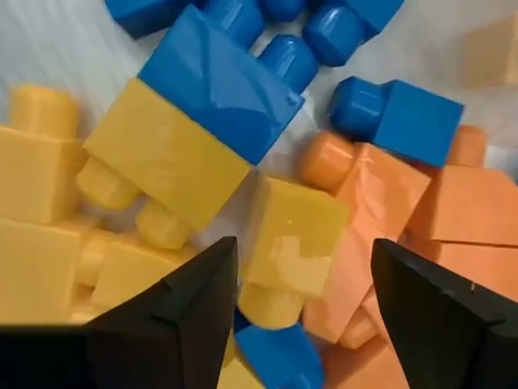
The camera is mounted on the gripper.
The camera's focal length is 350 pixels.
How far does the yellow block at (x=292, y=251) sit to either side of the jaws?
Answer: left 0.3 cm
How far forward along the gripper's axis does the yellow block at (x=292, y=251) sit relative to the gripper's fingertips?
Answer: 2.0 cm
